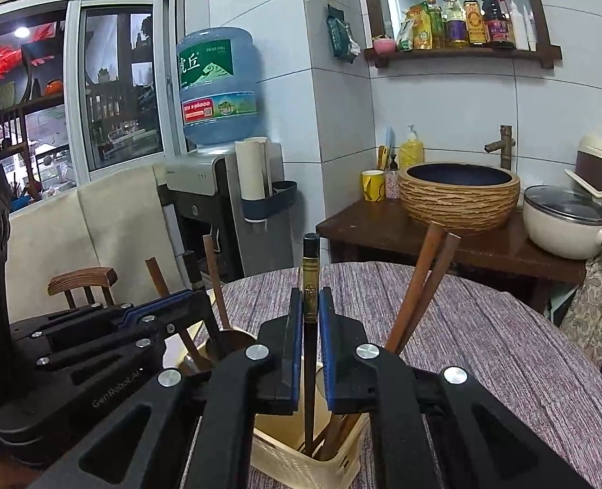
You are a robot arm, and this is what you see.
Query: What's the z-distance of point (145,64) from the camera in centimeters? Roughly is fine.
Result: 81cm
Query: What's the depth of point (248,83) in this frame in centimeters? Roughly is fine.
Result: 78cm
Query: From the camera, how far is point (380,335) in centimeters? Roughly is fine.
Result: 41cm
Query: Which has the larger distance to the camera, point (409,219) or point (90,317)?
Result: Point (409,219)
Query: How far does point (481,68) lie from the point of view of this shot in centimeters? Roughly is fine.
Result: 71cm
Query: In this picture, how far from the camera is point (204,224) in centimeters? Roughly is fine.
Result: 93cm
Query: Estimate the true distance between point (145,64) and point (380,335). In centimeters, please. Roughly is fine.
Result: 117cm
